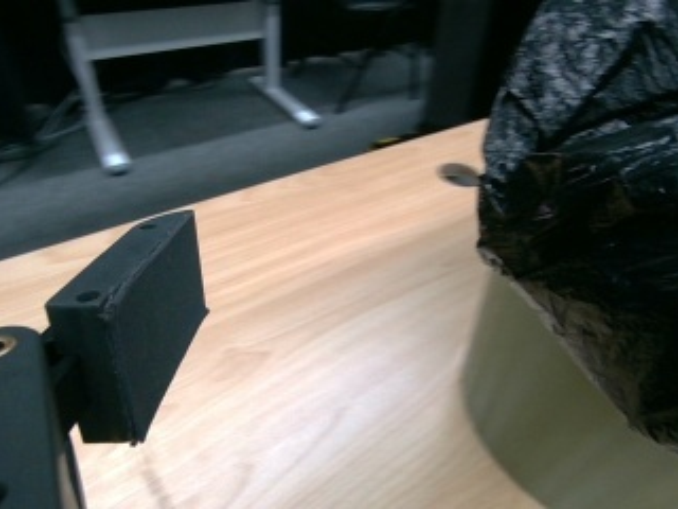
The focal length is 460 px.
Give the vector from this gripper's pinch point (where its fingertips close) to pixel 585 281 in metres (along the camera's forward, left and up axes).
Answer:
(-0.017, -0.043, -0.010)

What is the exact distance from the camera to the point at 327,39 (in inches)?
88.21

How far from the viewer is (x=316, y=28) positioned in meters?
2.18

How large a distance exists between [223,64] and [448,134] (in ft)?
6.14

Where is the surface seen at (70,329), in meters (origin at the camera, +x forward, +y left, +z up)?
(0.069, 0.040, -0.011)

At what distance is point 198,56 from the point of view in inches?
81.13

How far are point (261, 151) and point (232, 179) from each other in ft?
0.71

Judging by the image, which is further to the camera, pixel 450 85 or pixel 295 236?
pixel 450 85

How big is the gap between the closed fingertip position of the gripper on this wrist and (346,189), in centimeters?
36.9

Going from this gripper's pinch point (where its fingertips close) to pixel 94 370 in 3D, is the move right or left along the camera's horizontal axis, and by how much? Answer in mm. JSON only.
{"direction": "left", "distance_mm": 44}

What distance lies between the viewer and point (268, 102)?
6.729 feet

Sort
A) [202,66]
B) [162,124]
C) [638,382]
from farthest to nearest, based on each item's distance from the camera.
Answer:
[202,66]
[162,124]
[638,382]

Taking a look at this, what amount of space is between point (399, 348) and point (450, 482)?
0.309 ft

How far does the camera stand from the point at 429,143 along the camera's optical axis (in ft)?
1.85

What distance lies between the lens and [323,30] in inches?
86.81

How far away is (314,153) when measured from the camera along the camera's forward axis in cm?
176.4

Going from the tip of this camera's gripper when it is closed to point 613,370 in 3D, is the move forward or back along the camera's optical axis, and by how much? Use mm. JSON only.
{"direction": "back", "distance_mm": 20}

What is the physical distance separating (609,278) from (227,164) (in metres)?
1.67

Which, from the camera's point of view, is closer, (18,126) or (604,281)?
(604,281)

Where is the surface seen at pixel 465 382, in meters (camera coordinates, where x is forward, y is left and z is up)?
(0.305, -0.084, -0.085)

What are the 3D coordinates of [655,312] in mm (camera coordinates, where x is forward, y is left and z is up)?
(77, -54, -10)

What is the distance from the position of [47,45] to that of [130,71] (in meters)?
0.30

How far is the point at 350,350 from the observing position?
0.32m

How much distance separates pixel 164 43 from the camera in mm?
1731

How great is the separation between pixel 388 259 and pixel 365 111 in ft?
5.92

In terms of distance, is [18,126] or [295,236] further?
[18,126]

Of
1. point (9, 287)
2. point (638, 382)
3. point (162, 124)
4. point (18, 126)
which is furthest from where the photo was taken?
point (162, 124)
